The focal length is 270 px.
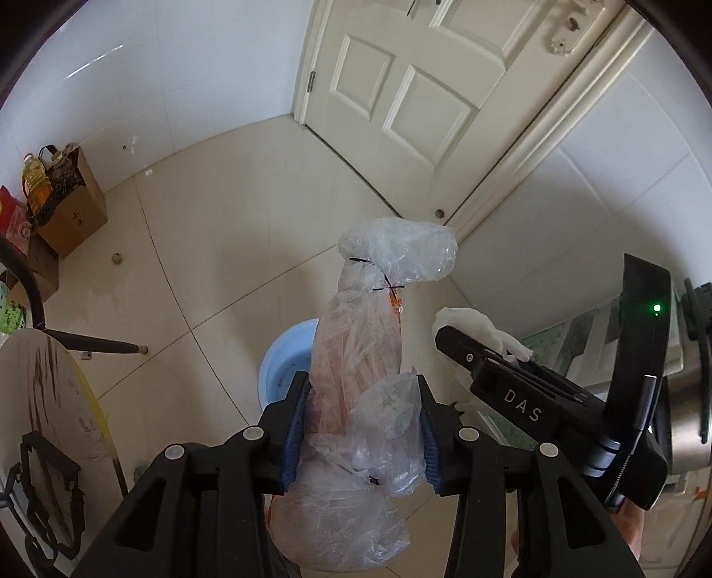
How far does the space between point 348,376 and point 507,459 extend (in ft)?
0.194

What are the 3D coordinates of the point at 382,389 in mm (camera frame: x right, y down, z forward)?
(9, 31, 87)

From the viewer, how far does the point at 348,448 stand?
7.9 centimetres

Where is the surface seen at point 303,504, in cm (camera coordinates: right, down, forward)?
(-1.5, 6.4, 6.6)

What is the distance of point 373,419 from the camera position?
82mm

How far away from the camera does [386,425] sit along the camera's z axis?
82mm

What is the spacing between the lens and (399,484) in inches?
2.99

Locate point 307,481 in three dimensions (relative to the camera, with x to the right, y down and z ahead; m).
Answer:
(-0.014, 0.057, 0.071)

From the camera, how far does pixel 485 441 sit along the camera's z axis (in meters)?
0.064

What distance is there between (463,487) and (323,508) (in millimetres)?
42

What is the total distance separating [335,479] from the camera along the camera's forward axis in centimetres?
7.3

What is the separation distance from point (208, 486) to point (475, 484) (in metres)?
0.067

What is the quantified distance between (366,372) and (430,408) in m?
0.026

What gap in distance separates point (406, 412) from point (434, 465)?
0.023 meters

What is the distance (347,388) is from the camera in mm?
91

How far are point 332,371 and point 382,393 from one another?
0.020 metres

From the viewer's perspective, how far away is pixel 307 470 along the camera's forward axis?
7.4cm

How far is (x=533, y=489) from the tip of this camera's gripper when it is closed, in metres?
0.098

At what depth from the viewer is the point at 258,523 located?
3.9 cm
